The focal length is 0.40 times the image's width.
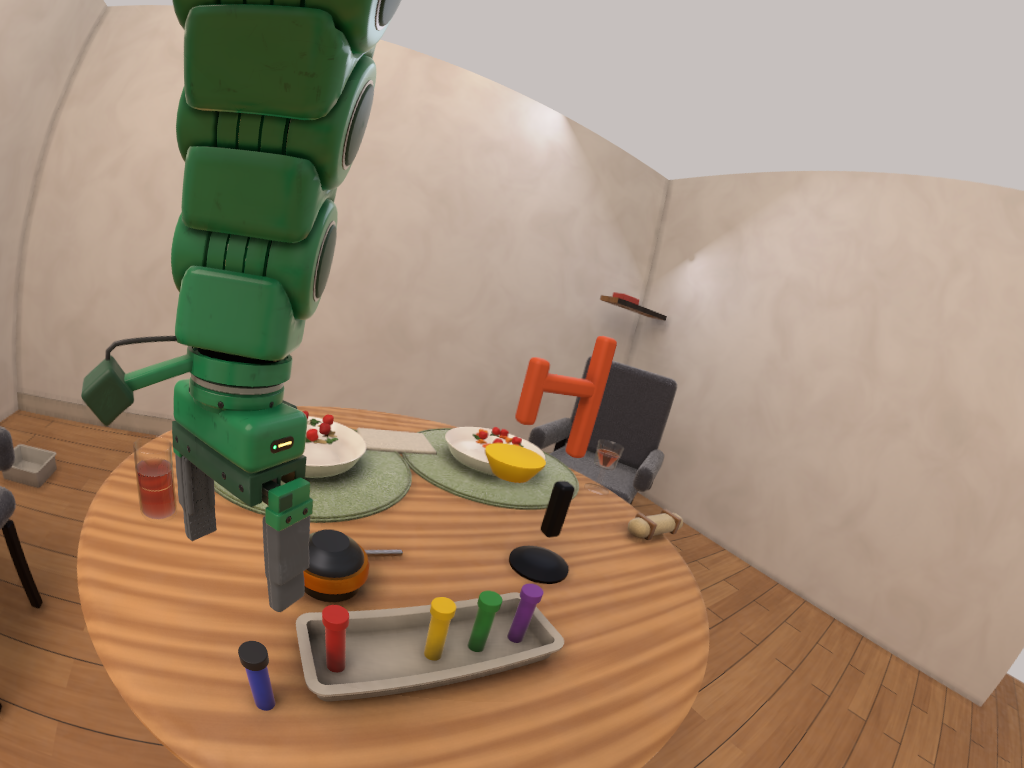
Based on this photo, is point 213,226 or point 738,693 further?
point 738,693

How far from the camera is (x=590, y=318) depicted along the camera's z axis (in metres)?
3.19

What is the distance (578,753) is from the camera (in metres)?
0.30

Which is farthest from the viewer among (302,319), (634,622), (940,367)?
(940,367)

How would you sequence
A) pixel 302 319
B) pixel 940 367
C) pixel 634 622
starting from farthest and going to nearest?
1. pixel 940 367
2. pixel 634 622
3. pixel 302 319

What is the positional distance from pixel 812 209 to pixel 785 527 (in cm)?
212.3

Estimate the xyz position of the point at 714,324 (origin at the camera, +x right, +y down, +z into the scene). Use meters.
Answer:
(1.515, -0.445, 2.754)

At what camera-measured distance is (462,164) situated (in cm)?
236.9

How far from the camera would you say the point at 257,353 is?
0.18m

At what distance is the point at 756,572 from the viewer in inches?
83.45

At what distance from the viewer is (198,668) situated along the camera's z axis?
26.0 centimetres

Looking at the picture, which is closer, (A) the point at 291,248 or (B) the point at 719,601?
(A) the point at 291,248

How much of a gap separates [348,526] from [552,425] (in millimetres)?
1693

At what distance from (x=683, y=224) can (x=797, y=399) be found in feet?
5.79

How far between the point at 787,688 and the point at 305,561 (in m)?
1.99

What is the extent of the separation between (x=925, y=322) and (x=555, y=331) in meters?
2.59

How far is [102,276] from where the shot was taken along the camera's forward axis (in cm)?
145.4

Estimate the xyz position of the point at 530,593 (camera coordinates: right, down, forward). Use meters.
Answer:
(0.023, 0.257, 0.452)

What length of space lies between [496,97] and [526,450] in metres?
2.70

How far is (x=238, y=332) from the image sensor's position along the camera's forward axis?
6.92 inches

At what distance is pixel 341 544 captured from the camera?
1.557 ft

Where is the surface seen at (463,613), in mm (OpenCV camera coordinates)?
(-65, 306, 479)

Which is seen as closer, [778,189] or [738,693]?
[738,693]
